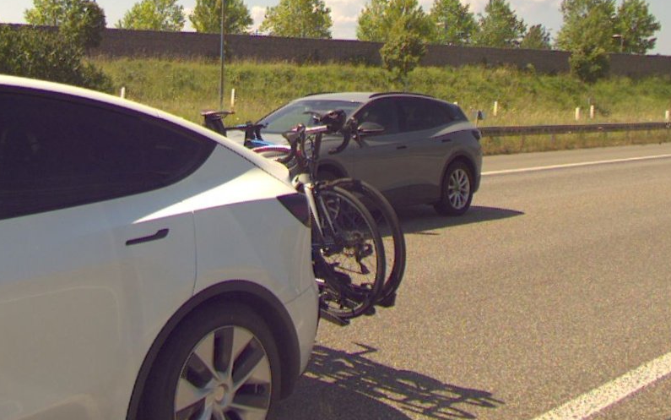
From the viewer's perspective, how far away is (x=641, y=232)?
10.3m

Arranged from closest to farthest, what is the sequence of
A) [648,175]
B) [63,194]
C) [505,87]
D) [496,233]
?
[63,194], [496,233], [648,175], [505,87]

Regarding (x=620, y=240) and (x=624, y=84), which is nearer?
(x=620, y=240)

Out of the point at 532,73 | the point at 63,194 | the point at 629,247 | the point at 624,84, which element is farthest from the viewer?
the point at 624,84

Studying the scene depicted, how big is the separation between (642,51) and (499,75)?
20.5 metres

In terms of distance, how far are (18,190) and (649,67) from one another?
3177 inches

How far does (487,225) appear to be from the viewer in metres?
10.7

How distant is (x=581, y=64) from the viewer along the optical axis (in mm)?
65967

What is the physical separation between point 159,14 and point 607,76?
38.3 m

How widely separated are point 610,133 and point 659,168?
11606mm

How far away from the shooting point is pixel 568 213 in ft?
39.4

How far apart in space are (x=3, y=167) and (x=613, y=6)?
87711 millimetres

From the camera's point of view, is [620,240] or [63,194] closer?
[63,194]

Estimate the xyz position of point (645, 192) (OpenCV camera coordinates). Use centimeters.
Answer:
(490, -35, 1483)

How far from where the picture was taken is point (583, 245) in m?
9.31

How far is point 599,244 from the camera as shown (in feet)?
30.9

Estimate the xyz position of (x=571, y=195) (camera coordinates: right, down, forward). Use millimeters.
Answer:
(3611, -267, 14116)

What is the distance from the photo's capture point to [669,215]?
12.1 metres

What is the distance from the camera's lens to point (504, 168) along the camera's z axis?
63.0 ft

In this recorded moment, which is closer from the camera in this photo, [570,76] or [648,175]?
[648,175]

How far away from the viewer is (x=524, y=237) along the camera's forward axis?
9801 mm

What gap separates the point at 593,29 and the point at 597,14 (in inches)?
452

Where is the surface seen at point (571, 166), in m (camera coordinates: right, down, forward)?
(5.17, -1.01, 20.12)
